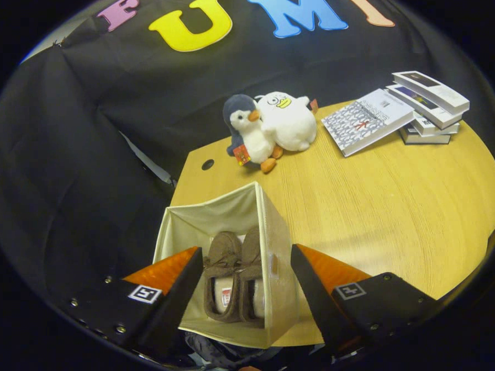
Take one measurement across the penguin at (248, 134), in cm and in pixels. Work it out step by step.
Actual span ≈ 10.8 cm
Endpoints: (227, 147), (262, 127)
Span in the image = √((262 - 227)² + (147 - 127)²) = 40 px
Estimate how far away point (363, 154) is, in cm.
39.6
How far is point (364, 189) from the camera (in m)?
0.34
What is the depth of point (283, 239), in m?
0.28
